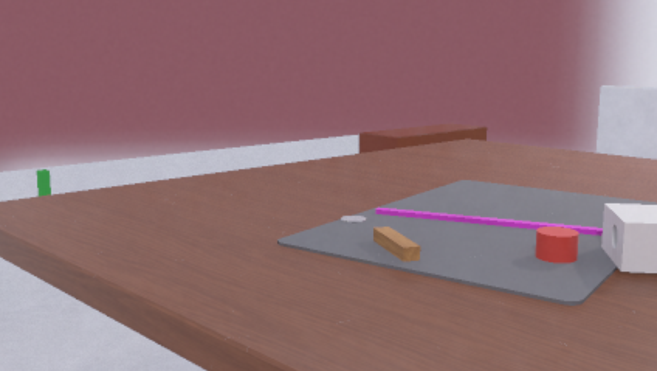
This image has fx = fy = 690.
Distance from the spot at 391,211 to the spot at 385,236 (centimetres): 12.0 cm
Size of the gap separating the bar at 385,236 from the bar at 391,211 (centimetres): 8.6 cm
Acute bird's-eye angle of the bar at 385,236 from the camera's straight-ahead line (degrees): 17 degrees
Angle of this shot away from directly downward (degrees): 79 degrees
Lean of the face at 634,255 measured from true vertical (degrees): 0 degrees
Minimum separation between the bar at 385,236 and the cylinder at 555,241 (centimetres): 9.3 cm
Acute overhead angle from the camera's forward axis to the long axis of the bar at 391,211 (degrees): 67 degrees
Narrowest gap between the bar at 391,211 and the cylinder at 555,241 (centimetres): 6.9 cm
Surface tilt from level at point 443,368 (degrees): 0 degrees
